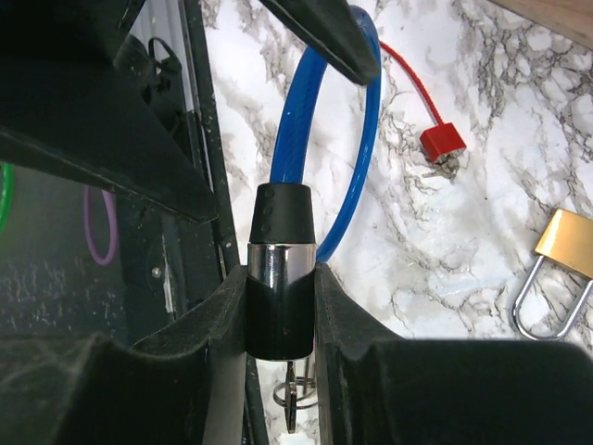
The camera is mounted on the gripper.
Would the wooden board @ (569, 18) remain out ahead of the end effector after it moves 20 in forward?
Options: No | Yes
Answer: No
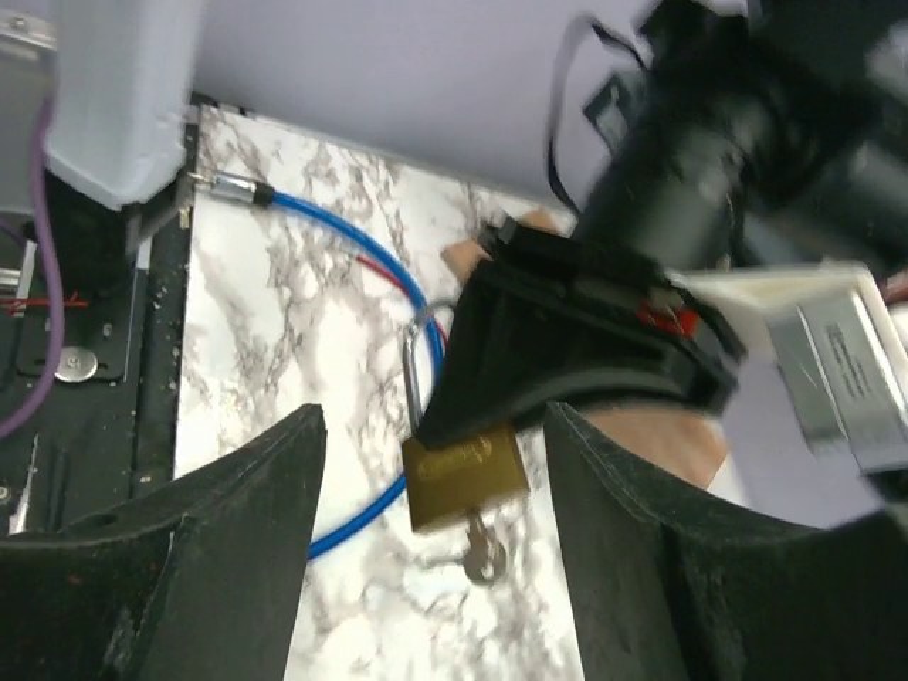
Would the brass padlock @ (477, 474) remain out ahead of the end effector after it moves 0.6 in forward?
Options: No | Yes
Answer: Yes
